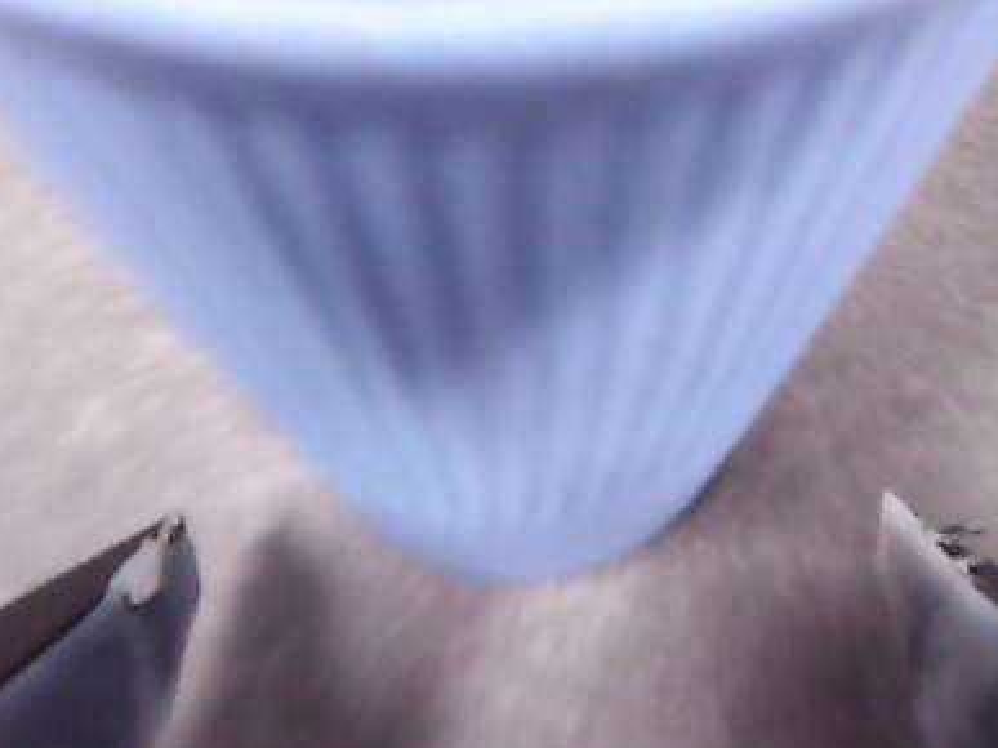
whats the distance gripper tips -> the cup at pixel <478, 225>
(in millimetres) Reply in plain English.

Looks like 86 millimeters.

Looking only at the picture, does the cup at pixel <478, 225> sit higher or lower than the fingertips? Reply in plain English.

The cup at pixel <478, 225> is higher in the picture.

